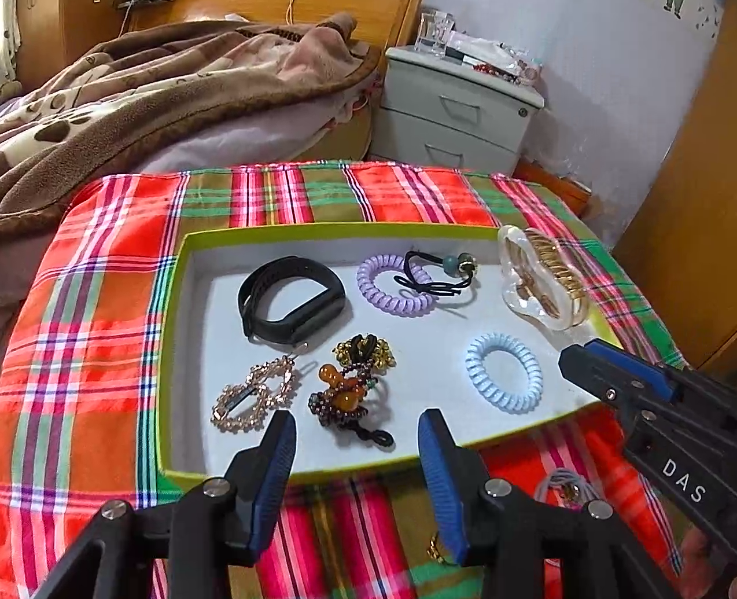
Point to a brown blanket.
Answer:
(71, 120)

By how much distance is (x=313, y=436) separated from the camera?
0.161 meters

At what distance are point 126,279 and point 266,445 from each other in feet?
0.606

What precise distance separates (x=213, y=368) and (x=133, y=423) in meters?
0.054

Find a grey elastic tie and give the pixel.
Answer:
(561, 482)

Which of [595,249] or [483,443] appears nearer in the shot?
[483,443]

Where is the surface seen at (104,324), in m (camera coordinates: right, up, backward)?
(-0.163, -0.012, -0.176)

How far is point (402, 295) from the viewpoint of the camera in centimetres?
23.7

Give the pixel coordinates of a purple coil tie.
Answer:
[390,282]

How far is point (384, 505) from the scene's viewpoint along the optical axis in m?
0.144

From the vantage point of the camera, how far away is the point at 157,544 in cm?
5.7

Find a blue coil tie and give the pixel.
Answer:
(502,372)

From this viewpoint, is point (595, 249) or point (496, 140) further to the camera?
point (496, 140)

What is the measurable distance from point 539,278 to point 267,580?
241mm

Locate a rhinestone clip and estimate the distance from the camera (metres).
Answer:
[256, 392], 0.169 metres

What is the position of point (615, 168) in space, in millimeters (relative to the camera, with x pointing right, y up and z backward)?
(945, 521, -1056)

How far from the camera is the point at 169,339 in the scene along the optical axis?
154 mm

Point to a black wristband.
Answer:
(291, 299)

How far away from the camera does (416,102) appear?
794mm

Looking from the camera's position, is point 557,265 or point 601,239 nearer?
point 557,265

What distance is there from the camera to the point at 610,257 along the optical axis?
1.131 feet

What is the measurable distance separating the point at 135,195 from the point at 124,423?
0.694 feet

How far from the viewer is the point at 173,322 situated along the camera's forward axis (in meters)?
0.163
